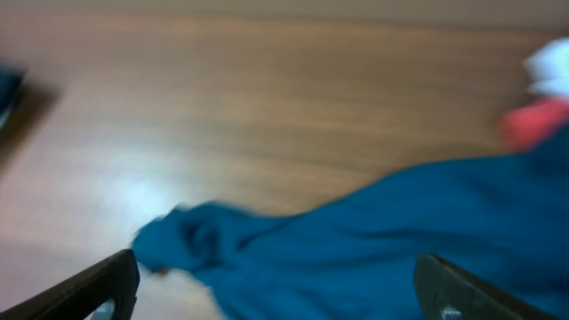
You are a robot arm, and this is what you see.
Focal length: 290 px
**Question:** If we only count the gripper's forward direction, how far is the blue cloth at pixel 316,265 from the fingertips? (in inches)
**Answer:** About 5.7 inches.

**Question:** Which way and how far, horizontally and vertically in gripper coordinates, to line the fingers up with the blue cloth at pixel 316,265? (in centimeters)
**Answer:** Right: 3.4 centimeters and down: 14.3 centimeters.

